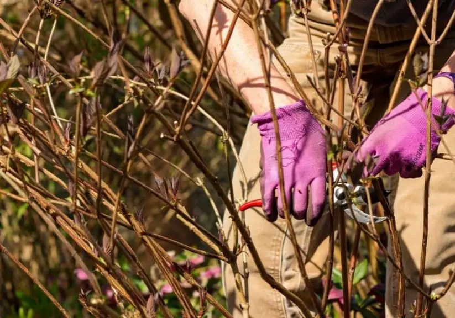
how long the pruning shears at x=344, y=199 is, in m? about 0.21m
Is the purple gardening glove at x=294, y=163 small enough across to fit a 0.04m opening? no
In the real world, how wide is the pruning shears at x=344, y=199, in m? about 0.07m
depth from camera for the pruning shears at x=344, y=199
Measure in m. about 1.67m
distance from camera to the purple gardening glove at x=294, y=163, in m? about 1.66m
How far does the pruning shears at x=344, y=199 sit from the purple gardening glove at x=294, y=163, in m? about 0.09m
